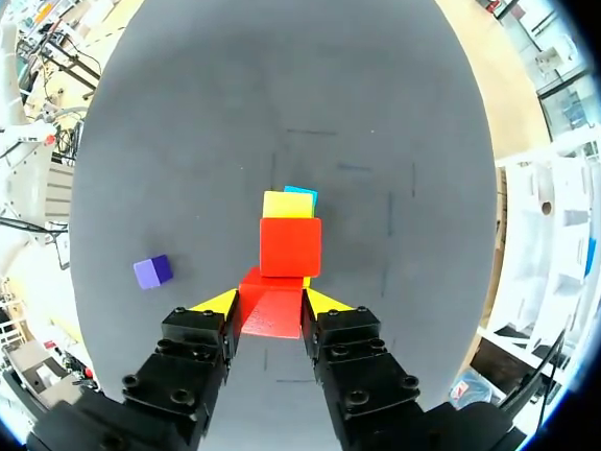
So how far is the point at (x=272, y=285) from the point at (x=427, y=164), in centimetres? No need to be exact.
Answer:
I'd say 24 cm.
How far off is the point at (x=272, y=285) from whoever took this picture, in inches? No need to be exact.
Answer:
4 in or so.
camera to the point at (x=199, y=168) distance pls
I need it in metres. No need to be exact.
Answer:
Roughly 0.22 m from the viewpoint.
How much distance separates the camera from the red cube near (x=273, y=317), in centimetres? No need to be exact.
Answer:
9 cm or so.
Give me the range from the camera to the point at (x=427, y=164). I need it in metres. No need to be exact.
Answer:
About 0.23 m.
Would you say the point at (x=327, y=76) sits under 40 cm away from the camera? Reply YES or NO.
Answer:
YES
